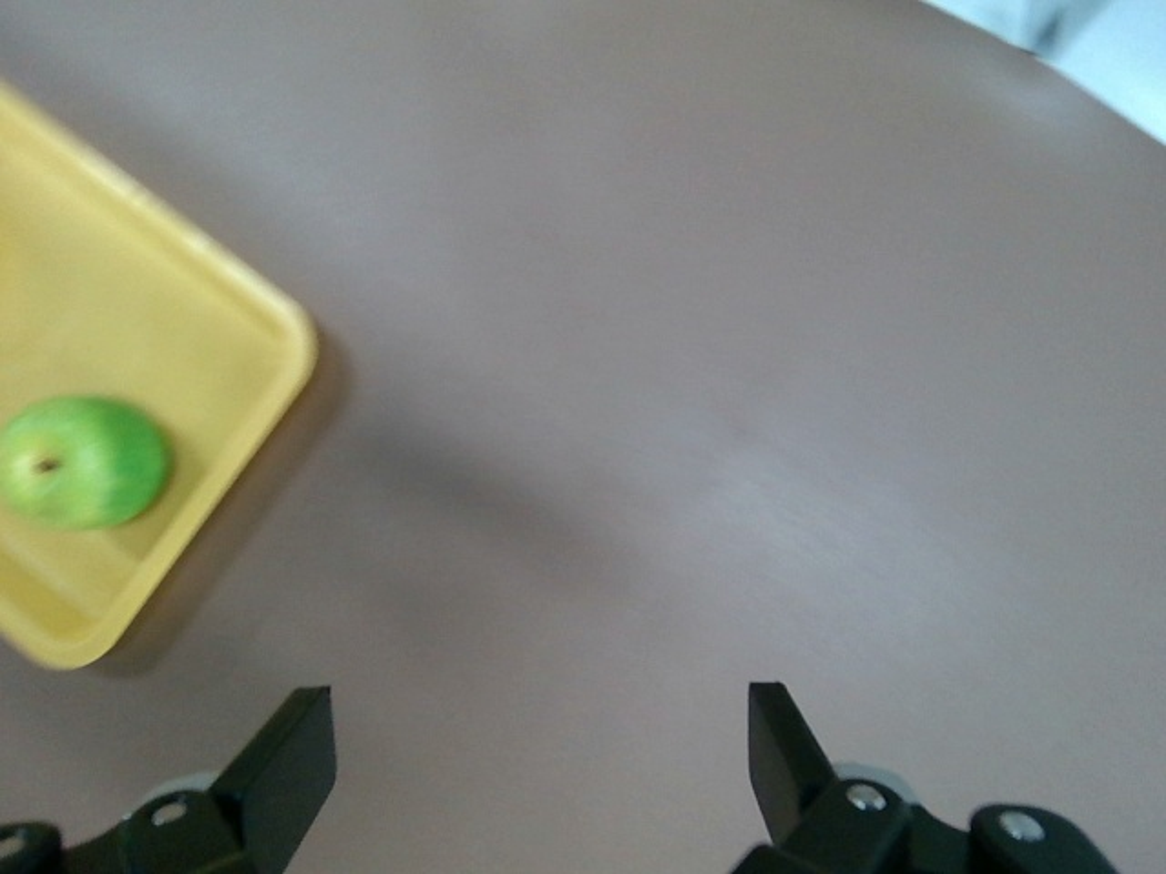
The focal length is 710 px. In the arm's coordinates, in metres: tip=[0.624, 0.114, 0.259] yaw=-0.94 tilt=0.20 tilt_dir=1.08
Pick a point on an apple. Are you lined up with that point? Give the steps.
Apple: pixel (82, 465)
Going straight down, the gripper lands at: (605, 567)
Offset right in the image ≈ -0.281 m
Offset up in the image ≈ 0.064 m
Image right, in the arm's axes = (cos(yaw), sin(yaw)) = (cos(-0.94), sin(-0.94)) = (0.590, -0.808)
Image up, in the arm's axes = (-sin(yaw), cos(yaw)) = (0.808, 0.590)
Move = offset right · image right + offset up · image up = -0.281 · (0.590, -0.808) + 0.064 · (0.808, 0.590) = (-0.114, 0.265) m
Target = tip + move = (0.624, 0.114) + (-0.114, 0.265) = (0.510, 0.379) m
Distance to move = √((-0.114)² + 0.265²) = 0.288 m
Lined up (within 0.02 m)? 0.288 ≥ 0.02, so no
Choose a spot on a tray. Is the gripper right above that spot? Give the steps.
Tray: pixel (184, 310)
Going straight down, the gripper lands at: (605, 567)
Offset right in the image ≈ -0.268 m
Offset up in the image ≈ 0.166 m
Image right, in the arm's axes = (cos(yaw), sin(yaw)) = (cos(-0.94), sin(-0.94)) = (0.590, -0.808)
Image up, in the arm's axes = (-sin(yaw), cos(yaw)) = (0.808, 0.590)
Move = offset right · image right + offset up · image up = -0.268 · (0.590, -0.808) + 0.166 · (0.808, 0.590) = (-0.024, 0.314) m
Target = tip + move = (0.624, 0.114) + (-0.024, 0.314) = (0.600, 0.428) m
Distance to move = √((-0.024)² + 0.314²) = 0.315 m
Lined up (within 0.02 m)? 0.315 ≥ 0.02, so no
